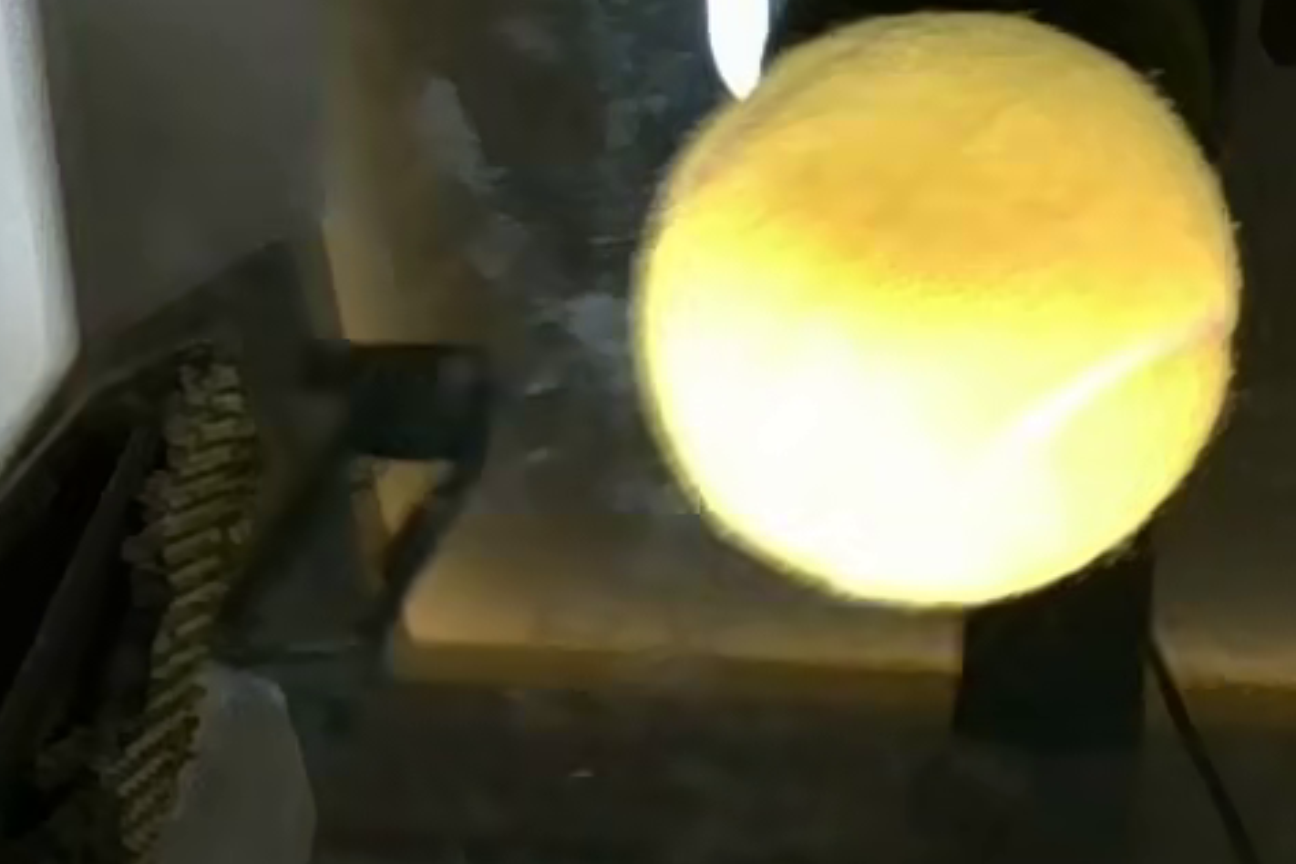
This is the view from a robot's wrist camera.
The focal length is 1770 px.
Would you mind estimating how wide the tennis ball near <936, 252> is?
Best guess: 6.2 cm.
